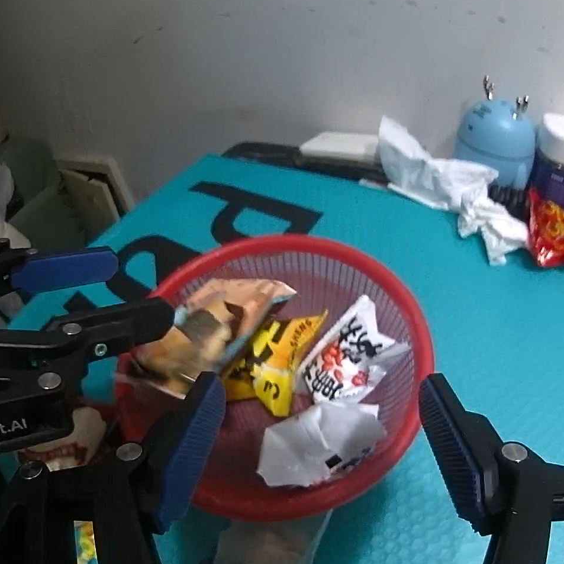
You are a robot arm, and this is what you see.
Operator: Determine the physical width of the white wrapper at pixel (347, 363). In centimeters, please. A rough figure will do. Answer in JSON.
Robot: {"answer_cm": 5}
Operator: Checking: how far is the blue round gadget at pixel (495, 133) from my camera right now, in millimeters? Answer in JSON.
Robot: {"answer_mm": 291}
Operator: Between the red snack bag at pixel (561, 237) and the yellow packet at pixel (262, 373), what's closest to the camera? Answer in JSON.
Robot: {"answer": "yellow packet"}
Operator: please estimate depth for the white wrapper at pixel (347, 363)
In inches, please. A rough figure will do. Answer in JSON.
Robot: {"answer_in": 8}
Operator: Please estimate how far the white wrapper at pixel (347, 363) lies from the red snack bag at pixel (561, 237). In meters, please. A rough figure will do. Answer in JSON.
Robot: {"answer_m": 0.22}
